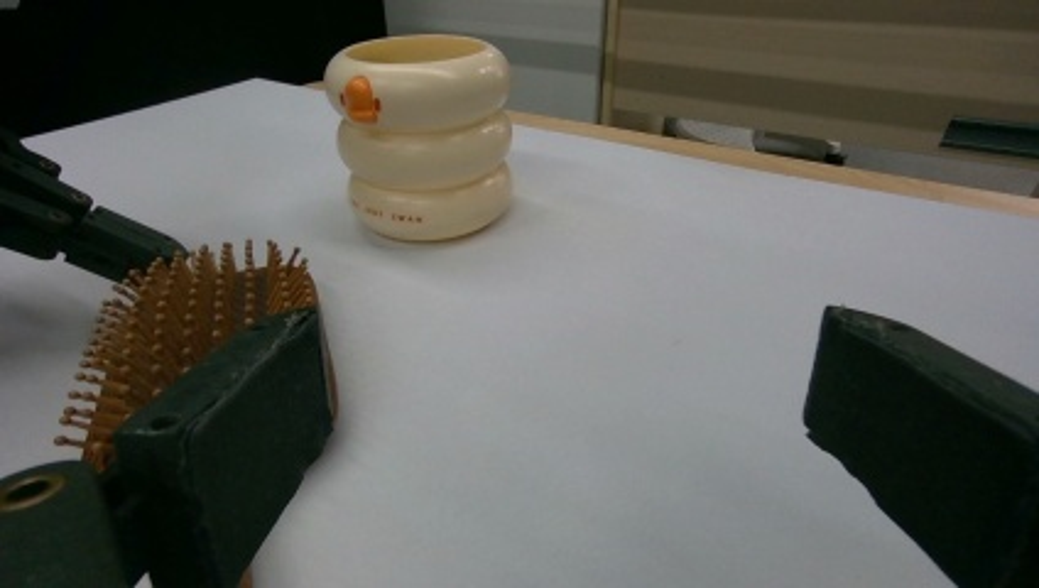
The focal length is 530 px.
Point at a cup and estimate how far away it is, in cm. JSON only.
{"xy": [422, 135], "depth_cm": 27.8}
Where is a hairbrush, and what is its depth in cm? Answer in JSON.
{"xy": [185, 322], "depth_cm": 21.0}
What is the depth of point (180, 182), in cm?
39.3
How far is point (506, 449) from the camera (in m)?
0.192
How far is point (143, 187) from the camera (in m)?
0.388
